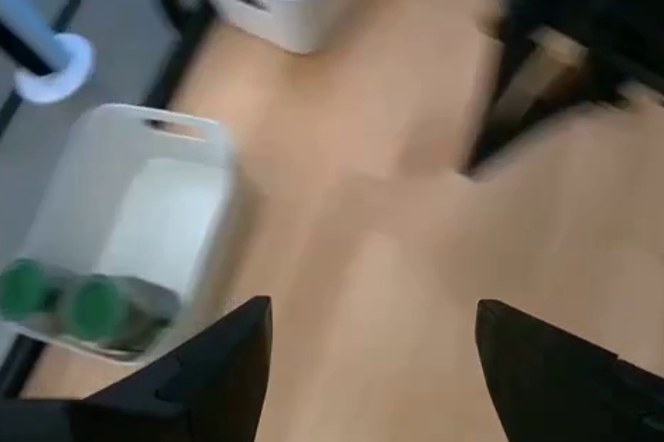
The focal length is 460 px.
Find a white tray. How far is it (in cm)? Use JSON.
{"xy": [134, 213], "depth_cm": 43.5}
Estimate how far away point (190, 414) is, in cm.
6.0
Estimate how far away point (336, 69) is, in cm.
45.2
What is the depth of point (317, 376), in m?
0.370
